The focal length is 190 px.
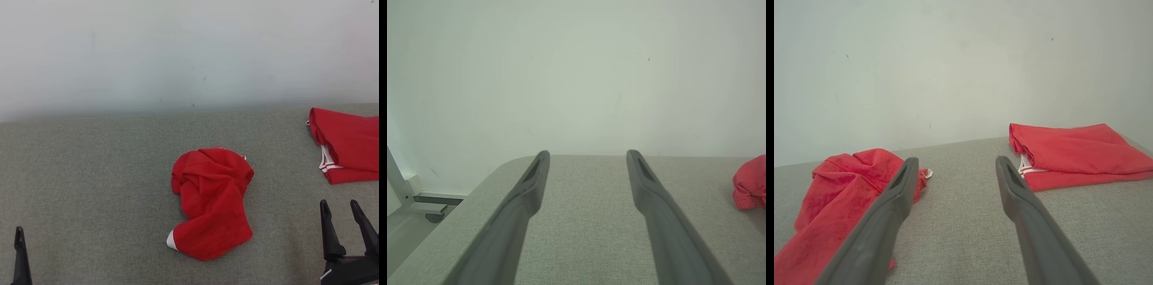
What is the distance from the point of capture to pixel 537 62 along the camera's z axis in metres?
0.632

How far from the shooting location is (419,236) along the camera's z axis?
29.95 inches

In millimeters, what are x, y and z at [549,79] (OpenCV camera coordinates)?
(-90, -207, 643)

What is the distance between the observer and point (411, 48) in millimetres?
682

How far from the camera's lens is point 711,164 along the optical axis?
0.438m

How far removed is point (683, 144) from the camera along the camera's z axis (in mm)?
646

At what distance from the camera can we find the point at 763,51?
51.8cm

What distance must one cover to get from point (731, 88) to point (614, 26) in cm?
40.6

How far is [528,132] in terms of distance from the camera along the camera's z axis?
72.0 centimetres

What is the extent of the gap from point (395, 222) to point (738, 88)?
1367mm

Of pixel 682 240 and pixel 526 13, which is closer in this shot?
pixel 682 240

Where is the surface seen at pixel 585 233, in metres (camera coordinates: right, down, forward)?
(0.014, 0.138, 0.282)

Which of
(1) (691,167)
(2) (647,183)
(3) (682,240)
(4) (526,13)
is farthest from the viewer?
(4) (526,13)

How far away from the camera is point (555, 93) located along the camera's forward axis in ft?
2.152

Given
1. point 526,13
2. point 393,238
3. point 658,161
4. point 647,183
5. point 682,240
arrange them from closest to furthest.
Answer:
point 682,240 → point 647,183 → point 658,161 → point 526,13 → point 393,238

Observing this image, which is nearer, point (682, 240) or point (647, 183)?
point (682, 240)

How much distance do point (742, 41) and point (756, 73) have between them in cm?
10.7

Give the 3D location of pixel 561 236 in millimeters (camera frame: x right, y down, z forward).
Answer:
(-23, 142, 282)

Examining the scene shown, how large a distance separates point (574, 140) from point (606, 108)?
0.535 ft

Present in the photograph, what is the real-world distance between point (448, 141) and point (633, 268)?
0.831 meters

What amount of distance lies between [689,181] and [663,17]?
46.3 centimetres

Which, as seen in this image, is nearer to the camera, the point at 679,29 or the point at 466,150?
the point at 679,29

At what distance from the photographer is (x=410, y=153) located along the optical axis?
0.838 m
